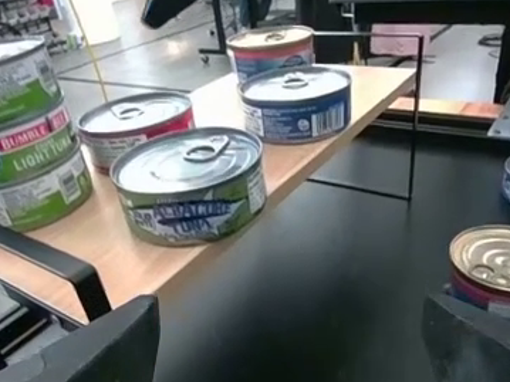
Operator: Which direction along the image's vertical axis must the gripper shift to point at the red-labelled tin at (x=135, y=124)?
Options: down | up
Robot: up
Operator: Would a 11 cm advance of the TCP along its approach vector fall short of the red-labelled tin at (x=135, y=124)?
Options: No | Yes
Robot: Yes
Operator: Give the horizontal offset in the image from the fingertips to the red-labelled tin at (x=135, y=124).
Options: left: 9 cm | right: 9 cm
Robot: left: 9 cm
